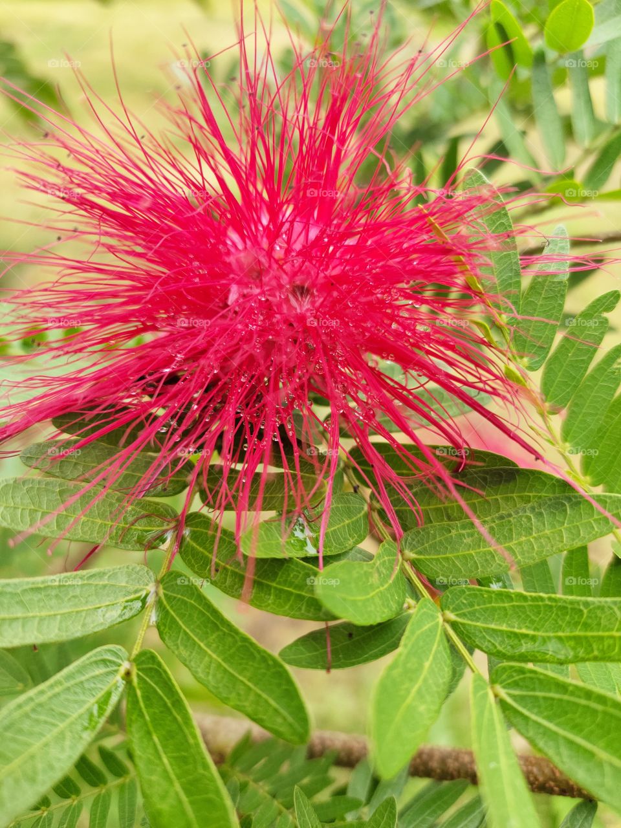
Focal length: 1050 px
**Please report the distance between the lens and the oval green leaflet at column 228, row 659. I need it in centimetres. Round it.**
11 cm

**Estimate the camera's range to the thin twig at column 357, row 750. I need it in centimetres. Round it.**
17 cm

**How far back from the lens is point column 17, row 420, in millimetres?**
138 mm

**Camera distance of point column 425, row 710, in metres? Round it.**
0.10 m

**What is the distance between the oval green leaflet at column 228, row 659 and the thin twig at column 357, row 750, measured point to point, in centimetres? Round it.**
7 cm

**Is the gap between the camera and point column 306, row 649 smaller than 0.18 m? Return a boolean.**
True

